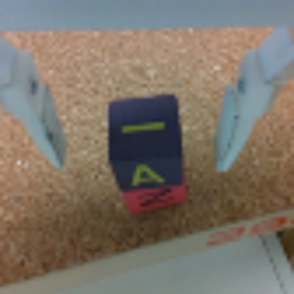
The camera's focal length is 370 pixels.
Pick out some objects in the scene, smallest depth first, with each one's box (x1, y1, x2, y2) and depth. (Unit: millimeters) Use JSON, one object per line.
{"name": "dark blue letter block", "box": [108, 94, 182, 189], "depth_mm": 176}
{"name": "red letter block", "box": [122, 182, 186, 214], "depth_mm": 214}

